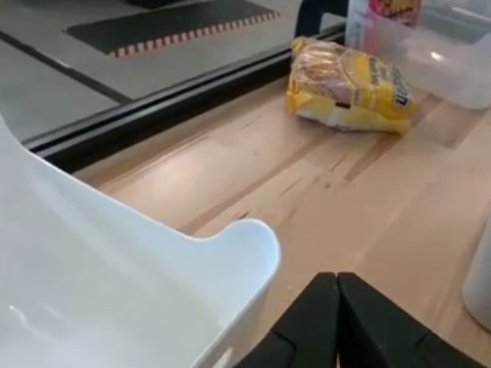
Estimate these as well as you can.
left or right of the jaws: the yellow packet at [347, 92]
right

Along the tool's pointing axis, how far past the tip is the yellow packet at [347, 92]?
30.0cm

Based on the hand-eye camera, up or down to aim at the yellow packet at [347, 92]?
up

